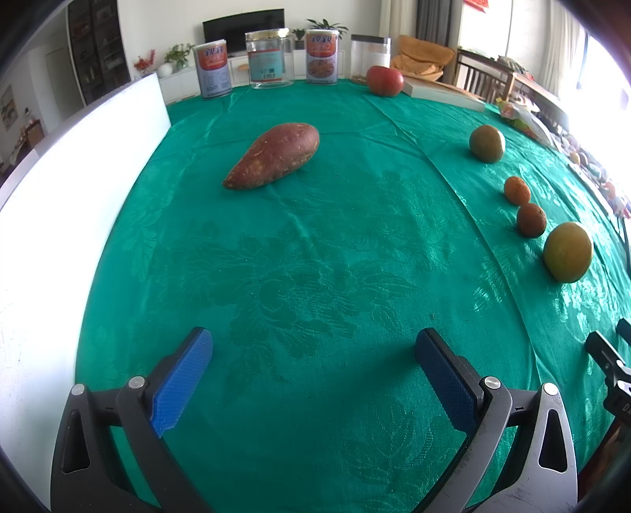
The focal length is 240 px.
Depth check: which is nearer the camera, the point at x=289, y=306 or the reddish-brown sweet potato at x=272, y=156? point at x=289, y=306
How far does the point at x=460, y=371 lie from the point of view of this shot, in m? 0.071
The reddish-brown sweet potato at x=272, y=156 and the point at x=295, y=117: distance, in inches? 6.0
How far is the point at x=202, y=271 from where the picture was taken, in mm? 137
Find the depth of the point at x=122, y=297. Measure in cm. 12.5
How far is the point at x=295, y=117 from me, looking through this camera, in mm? 272
